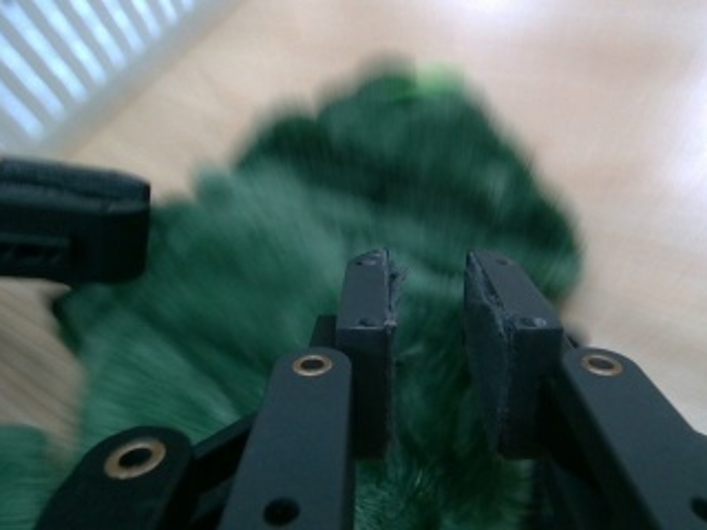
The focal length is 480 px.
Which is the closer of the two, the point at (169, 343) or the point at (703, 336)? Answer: The point at (703, 336)
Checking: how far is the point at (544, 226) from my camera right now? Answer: 5.6in
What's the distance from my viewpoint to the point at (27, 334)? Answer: 7.4in
